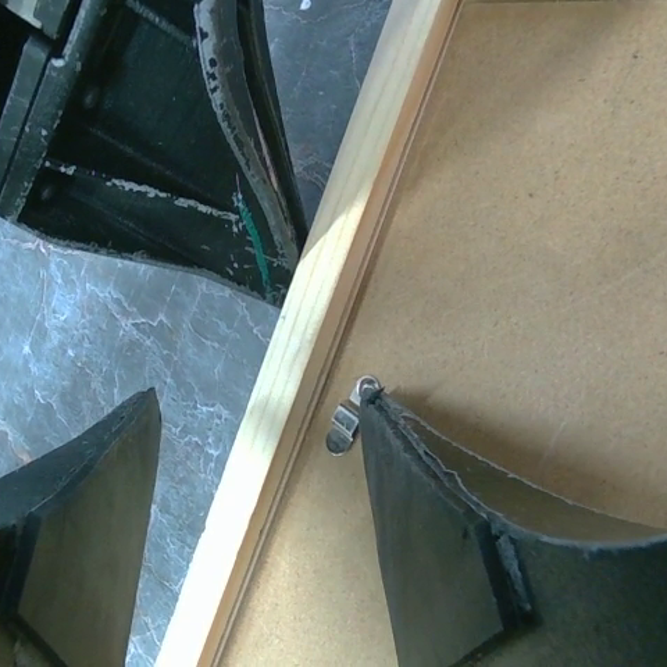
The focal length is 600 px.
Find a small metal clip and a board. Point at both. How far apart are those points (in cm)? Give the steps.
Small metal clip: at (343, 431), depth ≈ 16.0 cm
Board: at (605, 313), depth ≈ 12.3 cm
Difference across the image ≈ 5.7 cm
Depth difference = 16.0 − 12.3 = 3.7 cm
Distance = √(difference across the image² + depth difference²) = √(5.7² + 3.7²) = 6.8 cm
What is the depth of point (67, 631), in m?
0.08
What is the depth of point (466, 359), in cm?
14.1
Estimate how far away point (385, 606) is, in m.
0.15
